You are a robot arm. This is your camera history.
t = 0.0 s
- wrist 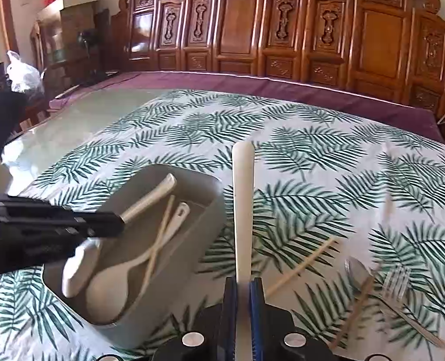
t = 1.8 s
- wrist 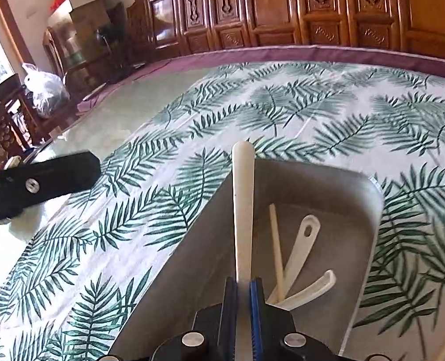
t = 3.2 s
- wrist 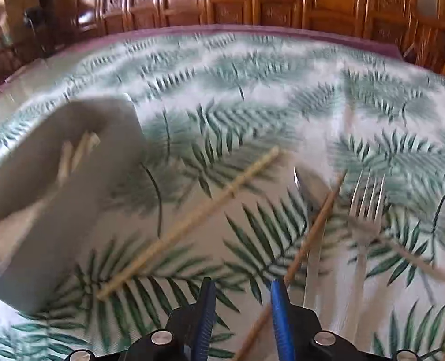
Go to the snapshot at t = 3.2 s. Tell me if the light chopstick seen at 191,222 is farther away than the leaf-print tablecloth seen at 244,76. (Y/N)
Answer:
N
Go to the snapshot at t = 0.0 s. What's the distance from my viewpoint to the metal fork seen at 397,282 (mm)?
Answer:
That's 235 mm.
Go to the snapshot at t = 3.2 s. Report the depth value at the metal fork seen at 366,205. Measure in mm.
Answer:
195 mm or so.
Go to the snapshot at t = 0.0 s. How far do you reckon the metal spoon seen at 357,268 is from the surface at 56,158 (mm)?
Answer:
My estimate is 612 mm.
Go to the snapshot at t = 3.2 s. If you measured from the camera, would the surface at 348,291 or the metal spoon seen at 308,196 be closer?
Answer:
The surface at 348,291 is in front.
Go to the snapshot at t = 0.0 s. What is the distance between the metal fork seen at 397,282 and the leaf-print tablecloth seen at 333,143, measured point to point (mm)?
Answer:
It comes to 302 mm.
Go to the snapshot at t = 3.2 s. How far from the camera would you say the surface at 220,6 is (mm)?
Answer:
About 1101 mm from the camera.
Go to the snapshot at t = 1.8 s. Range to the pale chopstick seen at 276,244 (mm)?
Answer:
212 mm, roughly.
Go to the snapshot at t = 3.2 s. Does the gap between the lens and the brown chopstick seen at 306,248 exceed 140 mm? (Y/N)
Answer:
Y
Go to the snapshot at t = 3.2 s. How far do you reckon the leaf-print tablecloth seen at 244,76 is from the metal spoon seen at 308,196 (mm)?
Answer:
~242 mm
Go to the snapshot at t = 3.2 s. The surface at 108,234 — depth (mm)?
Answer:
About 199 mm.
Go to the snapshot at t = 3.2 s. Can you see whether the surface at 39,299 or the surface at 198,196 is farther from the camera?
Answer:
I'd go with the surface at 198,196.
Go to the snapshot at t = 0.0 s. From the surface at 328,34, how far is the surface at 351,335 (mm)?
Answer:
It's about 1252 mm.
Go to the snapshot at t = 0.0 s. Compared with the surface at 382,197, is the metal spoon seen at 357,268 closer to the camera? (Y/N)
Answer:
Y
